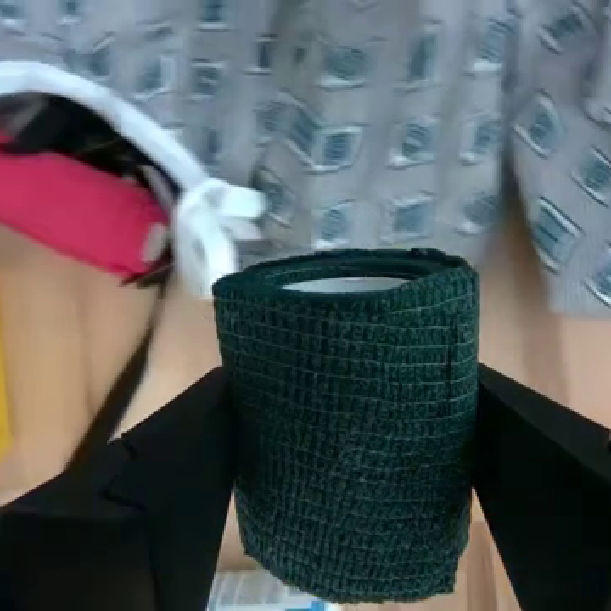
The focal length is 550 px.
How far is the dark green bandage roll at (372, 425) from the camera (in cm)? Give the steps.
Physical span ≈ 4.0 cm
Edge pixels: (239, 429), (475, 423)
Span in pixels = √((475 - 239)² + (429 - 423)²) = 236 px
Distance from the camera = focal length · physical span / span in pixels = 550 · 4.0 / 236 = 9.3 cm
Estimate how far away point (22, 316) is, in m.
0.27
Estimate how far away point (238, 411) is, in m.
0.10
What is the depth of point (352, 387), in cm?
8.6
